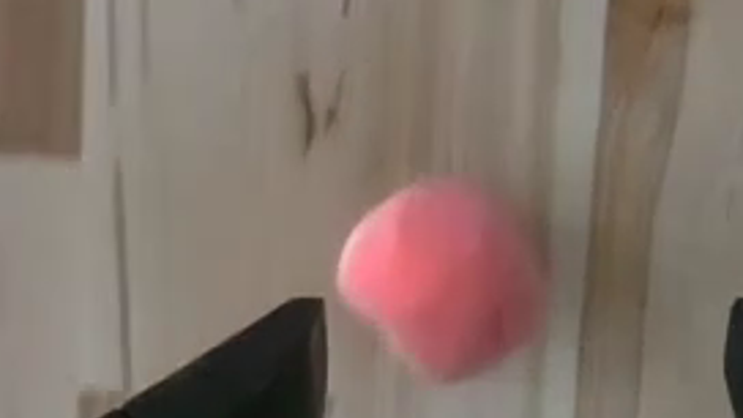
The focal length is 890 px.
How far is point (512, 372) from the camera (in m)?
0.164
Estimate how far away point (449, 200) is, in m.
0.149
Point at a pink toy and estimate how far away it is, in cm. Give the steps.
Position in the image: (438, 266)
Opposite edges: (378, 207), (517, 346)
Span in the image = √((517 - 378)² + (346 - 207)²) = 197 px
Real span ≈ 3.3 cm
Depth = focal length × real span / span in the image = 890 × 3.3 / 197 = 14.9 cm
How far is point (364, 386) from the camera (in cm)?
16.1
